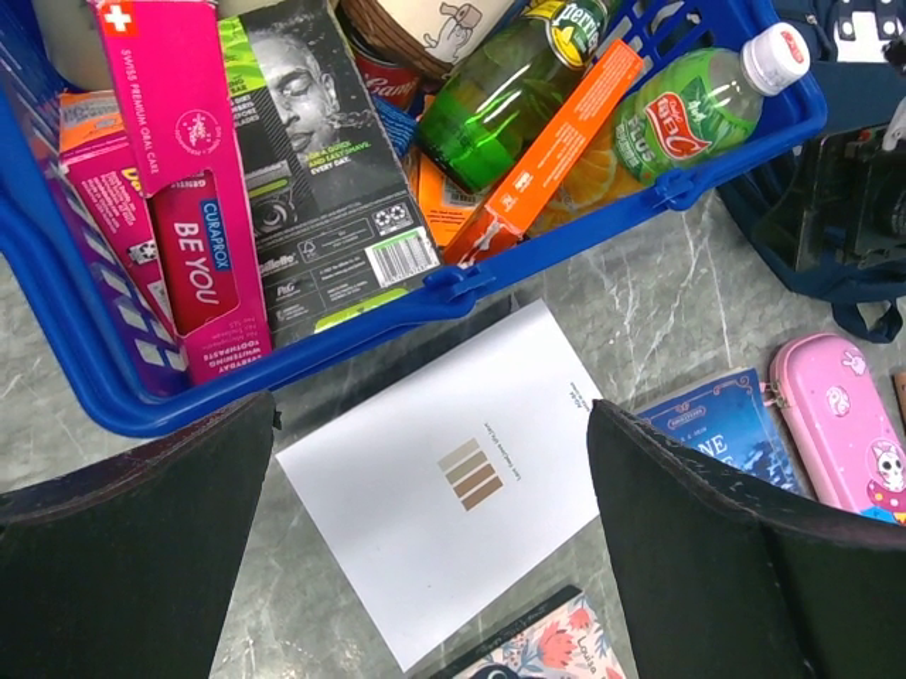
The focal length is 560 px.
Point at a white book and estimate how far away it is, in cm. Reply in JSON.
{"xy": [448, 484], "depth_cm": 36.5}
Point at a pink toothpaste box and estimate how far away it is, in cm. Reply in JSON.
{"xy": [162, 43], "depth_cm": 18.1}
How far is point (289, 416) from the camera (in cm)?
38.8
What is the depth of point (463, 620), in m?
0.348
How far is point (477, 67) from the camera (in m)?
0.345
